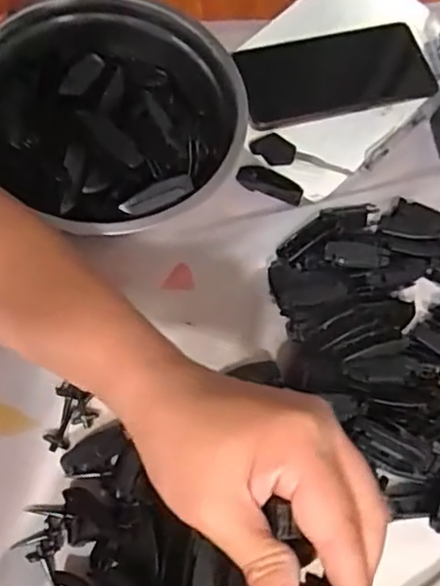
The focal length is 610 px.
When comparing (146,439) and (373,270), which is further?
(373,270)

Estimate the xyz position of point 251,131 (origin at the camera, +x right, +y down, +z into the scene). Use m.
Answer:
(0.025, -0.130, 0.506)

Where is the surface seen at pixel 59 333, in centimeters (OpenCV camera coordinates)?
(-7.6, 1.9, 28.4)

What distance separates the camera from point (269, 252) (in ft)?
1.532

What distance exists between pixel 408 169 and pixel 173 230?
0.664 feet

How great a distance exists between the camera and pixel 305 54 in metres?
0.539

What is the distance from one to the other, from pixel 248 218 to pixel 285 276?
0.058m

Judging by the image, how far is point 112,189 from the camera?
1.383 feet

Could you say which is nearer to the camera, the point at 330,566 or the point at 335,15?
the point at 330,566

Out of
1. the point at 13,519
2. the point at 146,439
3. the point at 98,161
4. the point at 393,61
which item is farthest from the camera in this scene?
the point at 393,61

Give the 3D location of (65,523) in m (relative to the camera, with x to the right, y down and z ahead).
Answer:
(-0.099, 0.148, 0.377)

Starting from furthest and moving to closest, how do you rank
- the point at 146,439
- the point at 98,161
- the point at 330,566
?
1. the point at 98,161
2. the point at 146,439
3. the point at 330,566

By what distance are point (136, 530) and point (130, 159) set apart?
0.245 metres

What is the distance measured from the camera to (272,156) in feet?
1.649

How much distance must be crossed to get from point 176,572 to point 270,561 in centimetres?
15.7

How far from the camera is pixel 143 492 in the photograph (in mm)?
376

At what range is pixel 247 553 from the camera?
0.730ft

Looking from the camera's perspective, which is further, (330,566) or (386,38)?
(386,38)

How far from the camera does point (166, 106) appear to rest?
442 mm

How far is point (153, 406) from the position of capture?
24.5cm

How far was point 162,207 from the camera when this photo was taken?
16.49 inches

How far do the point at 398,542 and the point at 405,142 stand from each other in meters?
0.316

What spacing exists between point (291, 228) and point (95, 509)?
247 mm
